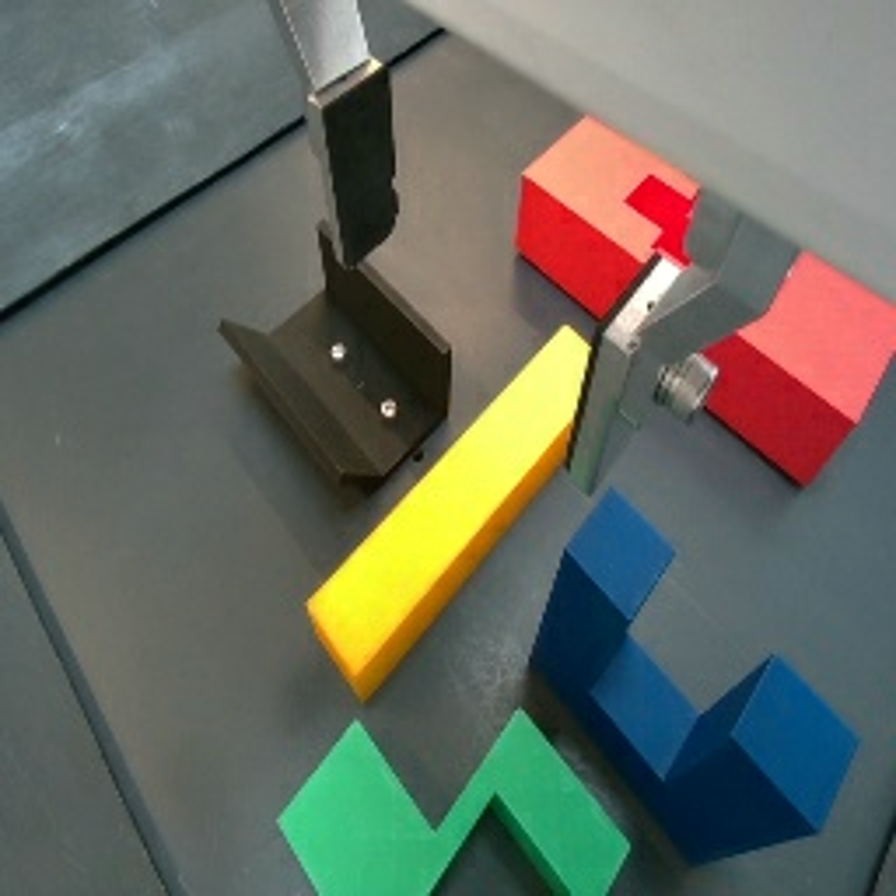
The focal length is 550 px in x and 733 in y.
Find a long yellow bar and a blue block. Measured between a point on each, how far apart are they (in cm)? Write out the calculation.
Long yellow bar: pixel (379, 603), depth ≈ 26.0 cm
Blue block: pixel (768, 764), depth ≈ 17.2 cm
Gap in the image plane ≈ 13.4 cm
Depth gap = 26.0 - 17.2 = 8.8 cm
Distance = √(gap in the image plane² + depth gap²) = √(13.4² + 8.8²) = 16.0 cm
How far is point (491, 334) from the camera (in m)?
0.383
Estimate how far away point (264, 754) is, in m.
0.266
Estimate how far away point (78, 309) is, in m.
0.393
